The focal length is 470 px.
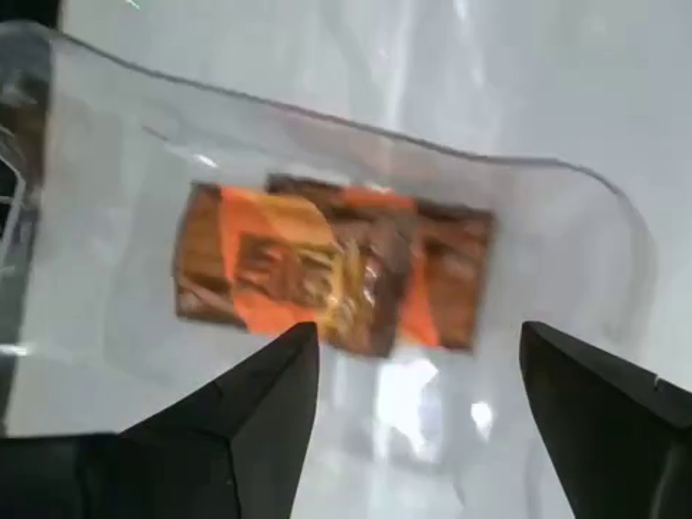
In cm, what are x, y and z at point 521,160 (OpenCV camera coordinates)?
(9.4, -5.3, 24.5)

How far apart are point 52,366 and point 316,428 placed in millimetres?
171

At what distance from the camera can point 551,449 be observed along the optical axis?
8.8 cm

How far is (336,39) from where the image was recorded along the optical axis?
266mm

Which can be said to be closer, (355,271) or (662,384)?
(662,384)

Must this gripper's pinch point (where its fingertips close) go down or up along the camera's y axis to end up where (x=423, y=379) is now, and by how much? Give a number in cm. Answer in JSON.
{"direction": "down", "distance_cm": 4.7}

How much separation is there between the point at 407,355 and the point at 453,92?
0.480ft

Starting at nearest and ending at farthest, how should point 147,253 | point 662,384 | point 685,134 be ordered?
1. point 662,384
2. point 685,134
3. point 147,253

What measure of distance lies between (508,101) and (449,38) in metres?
0.048

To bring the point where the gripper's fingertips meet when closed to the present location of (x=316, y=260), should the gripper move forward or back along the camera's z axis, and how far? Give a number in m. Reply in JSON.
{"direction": "forward", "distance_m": 0.132}

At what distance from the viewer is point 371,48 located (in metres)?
0.262

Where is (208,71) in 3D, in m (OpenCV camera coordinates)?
(-0.081, -0.111, 0.281)

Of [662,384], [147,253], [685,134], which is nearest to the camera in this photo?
[662,384]

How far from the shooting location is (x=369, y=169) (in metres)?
0.261

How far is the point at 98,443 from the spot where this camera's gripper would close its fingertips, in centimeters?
8.0

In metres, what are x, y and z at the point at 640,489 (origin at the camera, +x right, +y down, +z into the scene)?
(0.041, 0.032, 0.062)

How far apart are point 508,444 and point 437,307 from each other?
3.46 inches

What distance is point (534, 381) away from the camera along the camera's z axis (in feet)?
0.312

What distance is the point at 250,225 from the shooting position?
248 millimetres

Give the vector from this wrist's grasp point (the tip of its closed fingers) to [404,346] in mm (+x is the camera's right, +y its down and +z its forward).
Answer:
(15, 29, 148)

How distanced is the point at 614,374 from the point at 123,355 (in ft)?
0.927

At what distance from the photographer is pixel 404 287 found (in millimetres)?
232

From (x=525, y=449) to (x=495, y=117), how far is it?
179mm

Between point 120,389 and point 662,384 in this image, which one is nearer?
point 662,384

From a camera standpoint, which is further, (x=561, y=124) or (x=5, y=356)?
(x=5, y=356)

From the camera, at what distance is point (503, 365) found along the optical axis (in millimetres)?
245

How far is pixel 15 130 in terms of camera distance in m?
0.303
